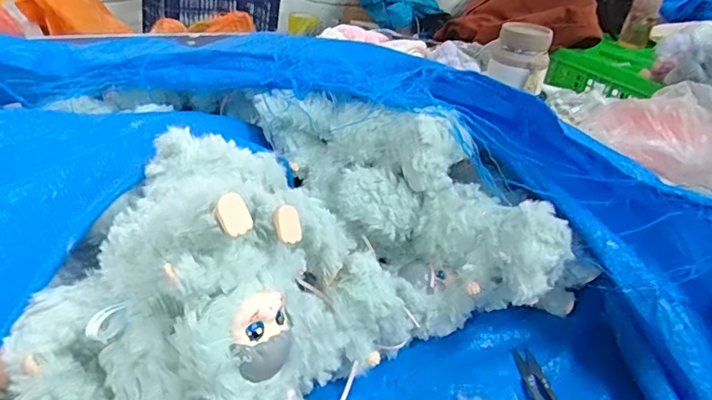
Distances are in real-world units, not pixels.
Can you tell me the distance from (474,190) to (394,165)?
0.272 ft

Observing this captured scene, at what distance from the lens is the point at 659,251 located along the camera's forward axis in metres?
0.513

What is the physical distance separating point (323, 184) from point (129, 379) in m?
0.275

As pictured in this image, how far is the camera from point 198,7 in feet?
5.847

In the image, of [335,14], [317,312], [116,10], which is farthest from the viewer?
[335,14]

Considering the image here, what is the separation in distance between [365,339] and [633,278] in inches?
9.75

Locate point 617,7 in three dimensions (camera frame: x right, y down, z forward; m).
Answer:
(0.692, -0.510, 1.346)

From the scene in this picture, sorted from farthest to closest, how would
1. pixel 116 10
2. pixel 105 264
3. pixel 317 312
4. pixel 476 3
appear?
1. pixel 116 10
2. pixel 476 3
3. pixel 317 312
4. pixel 105 264

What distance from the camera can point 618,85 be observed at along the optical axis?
3.481ft

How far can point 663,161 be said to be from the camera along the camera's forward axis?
79.1 centimetres

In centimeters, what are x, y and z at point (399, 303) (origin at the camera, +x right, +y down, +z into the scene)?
(3.7, 8.9, 43.4)

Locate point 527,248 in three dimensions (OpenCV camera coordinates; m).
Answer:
(0.143, 0.041, 0.427)

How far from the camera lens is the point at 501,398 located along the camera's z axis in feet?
1.441

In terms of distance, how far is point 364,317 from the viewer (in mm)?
429

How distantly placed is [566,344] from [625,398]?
0.230 ft

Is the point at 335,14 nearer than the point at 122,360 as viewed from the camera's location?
No

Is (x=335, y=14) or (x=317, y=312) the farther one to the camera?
(x=335, y=14)

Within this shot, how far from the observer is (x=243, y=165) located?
1.337 feet

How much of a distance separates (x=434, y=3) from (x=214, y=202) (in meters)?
2.395

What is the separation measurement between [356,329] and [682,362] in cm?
27.1

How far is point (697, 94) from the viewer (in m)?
0.791

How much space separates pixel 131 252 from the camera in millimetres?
340

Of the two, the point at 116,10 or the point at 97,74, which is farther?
the point at 116,10
